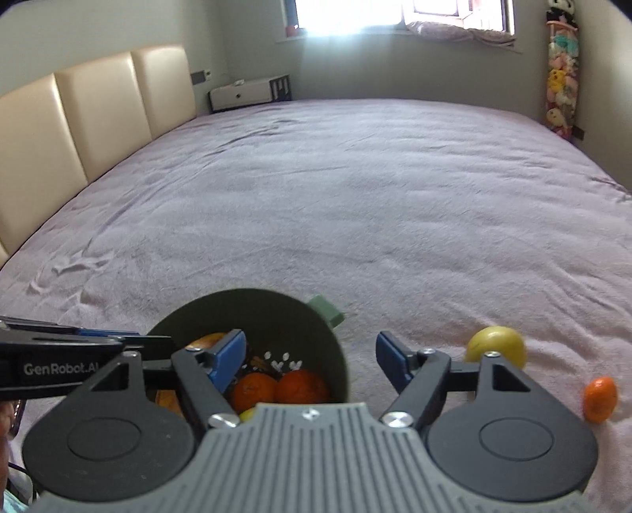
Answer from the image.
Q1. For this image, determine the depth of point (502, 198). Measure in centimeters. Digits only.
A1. 48.1

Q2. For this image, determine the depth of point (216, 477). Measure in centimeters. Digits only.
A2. 4.0

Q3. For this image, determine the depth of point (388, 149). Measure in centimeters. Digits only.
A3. 71.4

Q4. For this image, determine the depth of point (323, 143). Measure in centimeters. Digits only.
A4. 79.8

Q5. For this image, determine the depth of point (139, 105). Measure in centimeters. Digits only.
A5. 111.3

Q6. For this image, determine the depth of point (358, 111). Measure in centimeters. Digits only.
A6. 108.5

